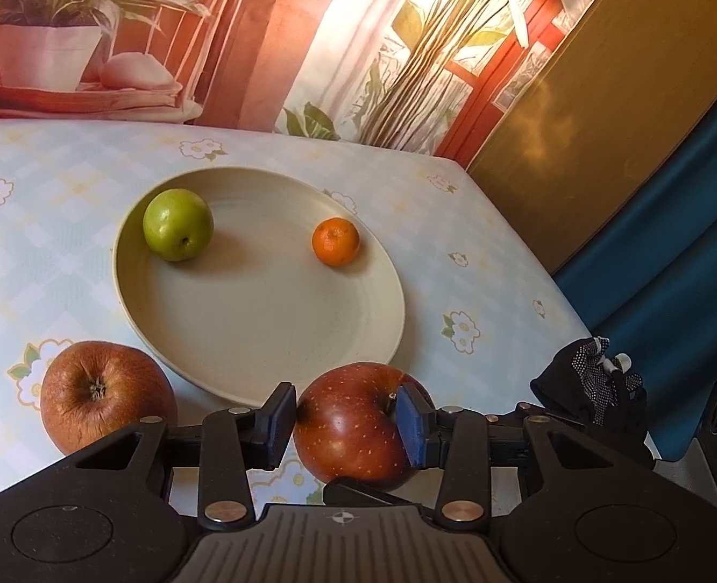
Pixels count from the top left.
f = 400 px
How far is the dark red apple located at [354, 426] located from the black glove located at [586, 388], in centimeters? They're about 30.2 centimeters apart.
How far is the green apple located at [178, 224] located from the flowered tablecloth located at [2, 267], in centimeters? They're about 12.6 centimeters apart.
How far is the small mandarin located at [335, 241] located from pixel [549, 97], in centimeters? They're about 56.3 centimeters apart.
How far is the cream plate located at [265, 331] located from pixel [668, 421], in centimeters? They're about 71.1 centimeters apart.
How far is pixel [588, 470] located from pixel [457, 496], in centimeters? They're about 2.8 centimeters apart.
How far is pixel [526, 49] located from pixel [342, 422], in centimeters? They're about 65.2 centimeters apart.
